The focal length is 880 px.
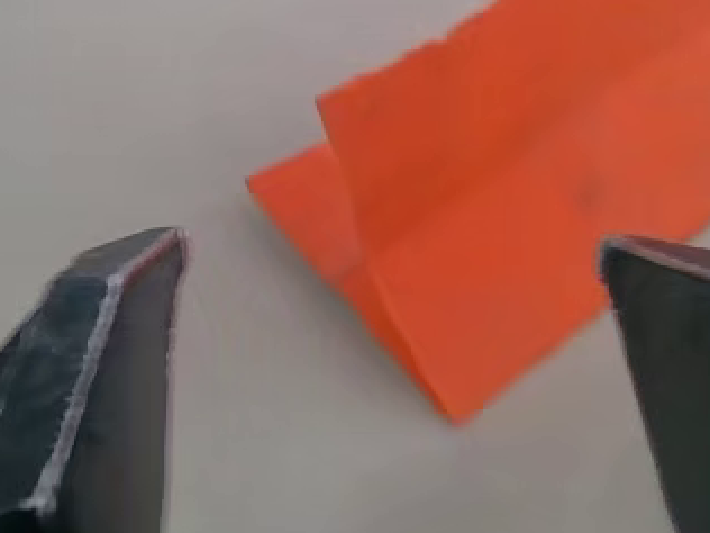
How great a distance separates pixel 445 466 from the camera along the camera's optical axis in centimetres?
15.6

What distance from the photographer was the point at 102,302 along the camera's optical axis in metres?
0.075

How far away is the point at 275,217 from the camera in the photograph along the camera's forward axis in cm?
19.3

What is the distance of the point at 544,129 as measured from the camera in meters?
0.203

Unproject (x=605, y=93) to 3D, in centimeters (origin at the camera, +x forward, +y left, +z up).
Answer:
(21.0, -6.0, 4.2)

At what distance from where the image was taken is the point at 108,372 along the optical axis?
71 millimetres

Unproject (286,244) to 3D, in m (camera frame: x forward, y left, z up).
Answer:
(0.189, 0.014, 0.005)

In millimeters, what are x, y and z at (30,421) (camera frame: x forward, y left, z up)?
(65, 24, -11)

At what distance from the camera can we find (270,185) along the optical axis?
198 mm

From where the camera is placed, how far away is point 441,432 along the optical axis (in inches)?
6.32

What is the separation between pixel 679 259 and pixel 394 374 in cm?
8.8

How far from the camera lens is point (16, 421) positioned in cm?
6.5

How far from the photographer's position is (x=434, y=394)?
0.165m
